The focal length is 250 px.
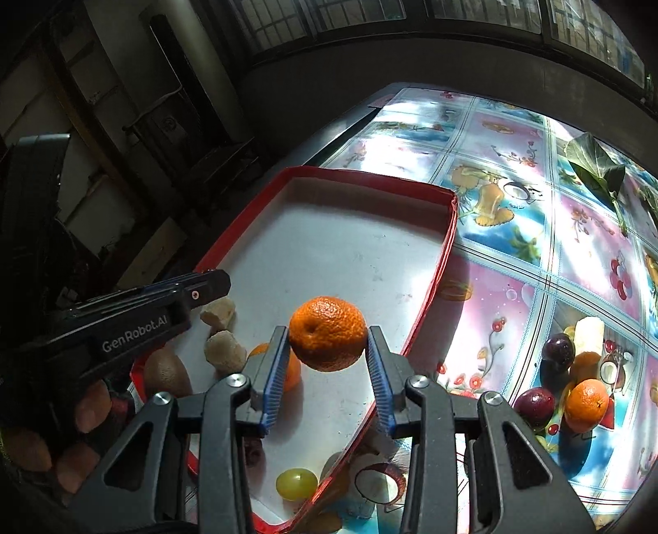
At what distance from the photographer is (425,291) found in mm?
179

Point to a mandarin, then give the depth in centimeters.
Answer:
(328,333), 10.9 centimeters

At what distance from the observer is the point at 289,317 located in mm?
200

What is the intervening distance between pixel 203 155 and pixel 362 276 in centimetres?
161.0

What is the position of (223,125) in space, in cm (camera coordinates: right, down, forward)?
(-69.6, -99.2, 141.4)

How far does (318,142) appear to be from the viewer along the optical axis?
359mm

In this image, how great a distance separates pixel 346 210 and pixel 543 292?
7.96 inches

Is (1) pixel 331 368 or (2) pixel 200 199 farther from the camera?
(2) pixel 200 199

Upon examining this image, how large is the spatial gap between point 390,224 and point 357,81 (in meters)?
1.292

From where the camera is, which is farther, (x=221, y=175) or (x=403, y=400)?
(x=221, y=175)

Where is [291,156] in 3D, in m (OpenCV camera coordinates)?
(-0.052, -0.176, 0.358)

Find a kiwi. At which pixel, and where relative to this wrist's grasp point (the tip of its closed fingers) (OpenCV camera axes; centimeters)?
(165,370), offset (-13.0, 4.4, 3.3)

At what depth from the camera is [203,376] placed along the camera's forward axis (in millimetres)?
188

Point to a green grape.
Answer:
[296,485]

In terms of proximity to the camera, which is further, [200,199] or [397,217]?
[200,199]

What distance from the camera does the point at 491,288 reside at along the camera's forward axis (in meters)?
0.165

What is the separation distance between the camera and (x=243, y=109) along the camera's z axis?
1.576 metres

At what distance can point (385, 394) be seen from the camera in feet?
0.244

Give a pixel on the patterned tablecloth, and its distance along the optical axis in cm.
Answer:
(514,312), 14.8 cm

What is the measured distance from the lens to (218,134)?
140.2cm

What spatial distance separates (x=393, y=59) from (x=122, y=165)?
69.51 inches
